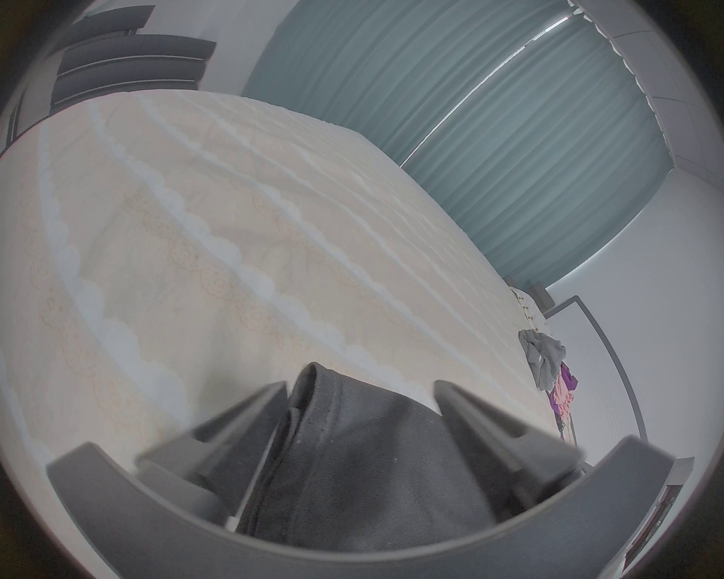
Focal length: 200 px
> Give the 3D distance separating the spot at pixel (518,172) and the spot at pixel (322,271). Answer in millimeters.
about 1690 mm
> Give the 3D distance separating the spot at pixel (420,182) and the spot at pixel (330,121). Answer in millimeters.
about 861 mm
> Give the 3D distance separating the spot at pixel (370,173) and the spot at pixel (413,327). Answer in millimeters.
about 413 mm
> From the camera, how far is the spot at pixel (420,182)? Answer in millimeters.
about 1326 mm
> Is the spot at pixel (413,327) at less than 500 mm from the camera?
yes
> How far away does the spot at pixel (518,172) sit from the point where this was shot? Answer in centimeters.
about 104.7 cm
